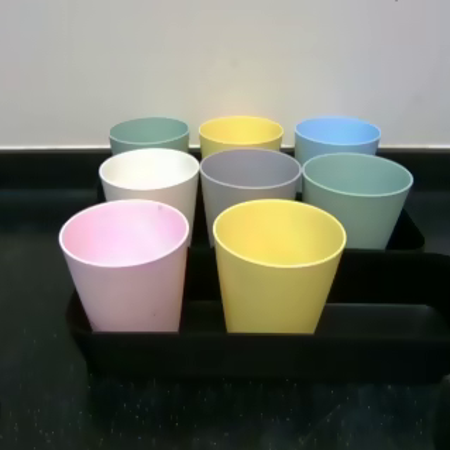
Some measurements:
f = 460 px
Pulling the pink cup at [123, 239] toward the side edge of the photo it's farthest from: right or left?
right
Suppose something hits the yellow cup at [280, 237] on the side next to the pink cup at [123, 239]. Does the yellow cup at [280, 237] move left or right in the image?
right
